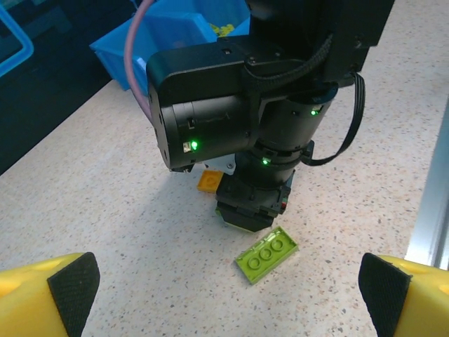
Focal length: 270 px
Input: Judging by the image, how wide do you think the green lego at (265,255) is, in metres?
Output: 0.034 metres.
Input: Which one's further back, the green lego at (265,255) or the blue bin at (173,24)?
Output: The blue bin.
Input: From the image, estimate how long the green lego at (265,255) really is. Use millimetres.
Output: 64 millimetres.
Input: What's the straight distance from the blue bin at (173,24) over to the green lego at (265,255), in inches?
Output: 20.2 inches.
